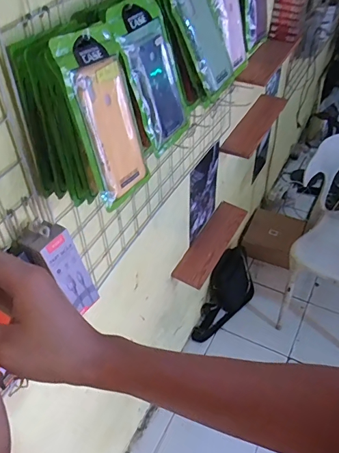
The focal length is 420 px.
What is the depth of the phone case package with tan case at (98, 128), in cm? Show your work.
Endpoints: (77, 31), (128, 197)
Real size ≈ 22.0 cm
Size in the image = √((128 − 77)² + (197 − 31)²) = 174 px
Distance from the camera = focal length × real size / size in the image = 420 × 22.0 / 174 = 53.1 cm
